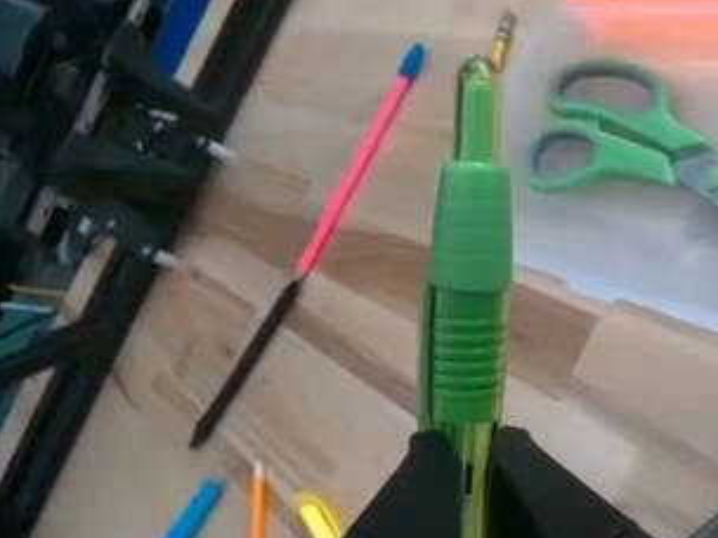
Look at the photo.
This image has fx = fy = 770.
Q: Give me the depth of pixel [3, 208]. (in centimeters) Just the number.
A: 44.7
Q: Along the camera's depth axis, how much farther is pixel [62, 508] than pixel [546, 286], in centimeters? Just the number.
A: 30.3
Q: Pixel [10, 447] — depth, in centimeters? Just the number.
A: 79.2
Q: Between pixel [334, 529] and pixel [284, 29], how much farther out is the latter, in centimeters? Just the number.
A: 28.4
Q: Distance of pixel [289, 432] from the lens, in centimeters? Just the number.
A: 48.0
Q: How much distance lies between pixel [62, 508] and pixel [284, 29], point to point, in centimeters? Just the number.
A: 47.1
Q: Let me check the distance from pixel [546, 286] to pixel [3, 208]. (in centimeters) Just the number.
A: 30.7
